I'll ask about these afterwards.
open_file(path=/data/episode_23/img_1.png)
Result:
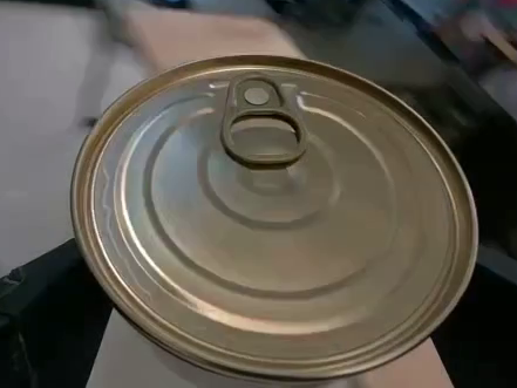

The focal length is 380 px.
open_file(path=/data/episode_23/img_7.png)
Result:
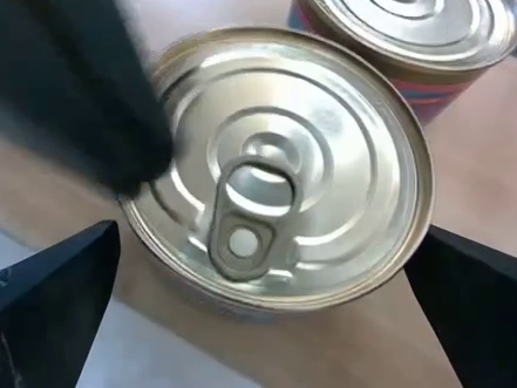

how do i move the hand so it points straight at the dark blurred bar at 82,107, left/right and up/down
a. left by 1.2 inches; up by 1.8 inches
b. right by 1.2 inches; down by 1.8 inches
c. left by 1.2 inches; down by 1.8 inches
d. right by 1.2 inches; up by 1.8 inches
a
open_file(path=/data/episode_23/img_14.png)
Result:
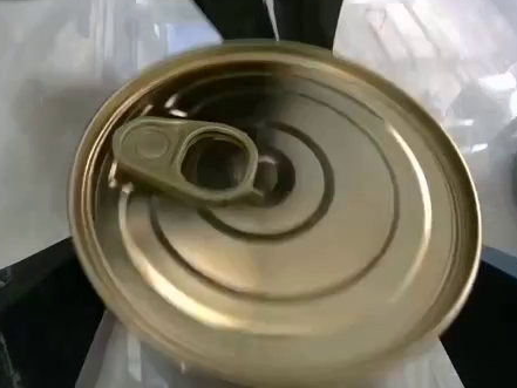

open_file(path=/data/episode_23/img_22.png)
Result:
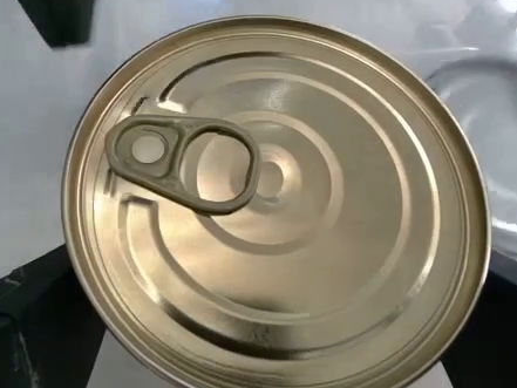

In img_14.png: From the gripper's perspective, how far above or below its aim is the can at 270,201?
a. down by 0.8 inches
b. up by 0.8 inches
b
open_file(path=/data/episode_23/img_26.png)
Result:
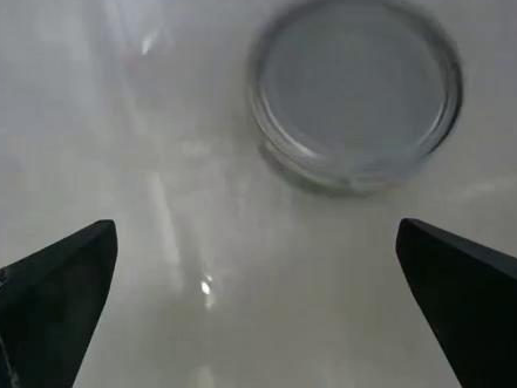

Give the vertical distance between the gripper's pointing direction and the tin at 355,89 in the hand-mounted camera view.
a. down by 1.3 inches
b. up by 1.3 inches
b
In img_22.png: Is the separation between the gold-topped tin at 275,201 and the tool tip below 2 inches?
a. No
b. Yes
b
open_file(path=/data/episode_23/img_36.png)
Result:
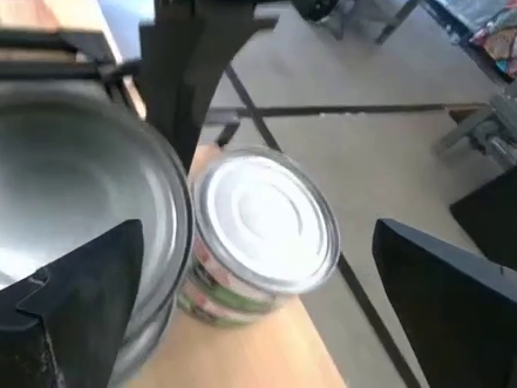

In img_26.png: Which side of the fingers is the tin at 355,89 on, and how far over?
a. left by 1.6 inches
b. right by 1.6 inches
b
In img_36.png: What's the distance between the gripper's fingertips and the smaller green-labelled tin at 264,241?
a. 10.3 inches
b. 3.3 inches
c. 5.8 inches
b
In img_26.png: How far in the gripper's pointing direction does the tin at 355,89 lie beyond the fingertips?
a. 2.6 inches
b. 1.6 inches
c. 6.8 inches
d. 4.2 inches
a
